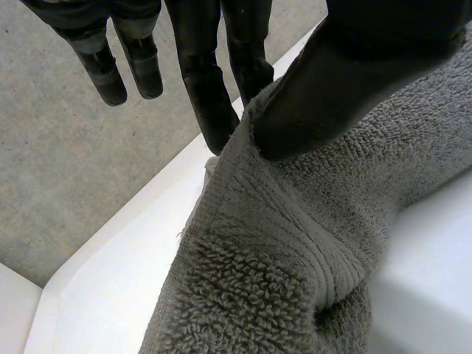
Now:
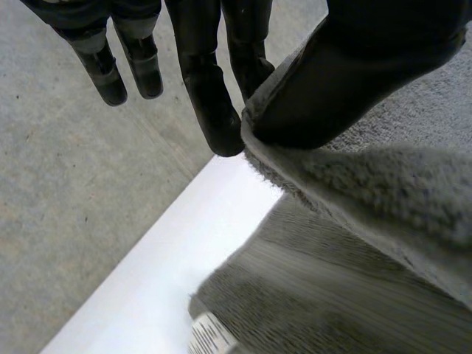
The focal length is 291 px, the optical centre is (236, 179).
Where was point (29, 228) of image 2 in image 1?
[92, 136]
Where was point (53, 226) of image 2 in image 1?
[109, 136]
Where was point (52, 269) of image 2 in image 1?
[108, 170]
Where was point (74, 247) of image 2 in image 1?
[124, 155]
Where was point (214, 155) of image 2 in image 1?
hidden
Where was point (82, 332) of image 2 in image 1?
[128, 216]
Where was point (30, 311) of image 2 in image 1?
[94, 198]
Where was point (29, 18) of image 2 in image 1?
out of view
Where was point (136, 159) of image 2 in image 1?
[176, 87]
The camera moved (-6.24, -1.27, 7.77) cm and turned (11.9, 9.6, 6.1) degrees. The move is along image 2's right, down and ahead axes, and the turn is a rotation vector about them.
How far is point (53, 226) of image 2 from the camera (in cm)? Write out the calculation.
Match in image 1: (109, 136)
Lens distortion: small
With the camera's turn undone = (109, 136) rotated by (-11.9, -9.6, -6.1) degrees = (45, 213)
Parallax in y = 213 - 226 = -13 px
Pixels from centre = 213 - 179 = 34 px
Depth = (focal length · move down - pixels from centre · move ahead) / parallax = (291 · (-1.27) - 34 · 7.77) / (-13) = (-369.57 - 264.18) / (-13) = -633.75 / (-13) = 48.8 cm
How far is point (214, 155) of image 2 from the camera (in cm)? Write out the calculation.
Match in image 1: hidden, so can't triangulate
Depth ≈ 68.1 cm
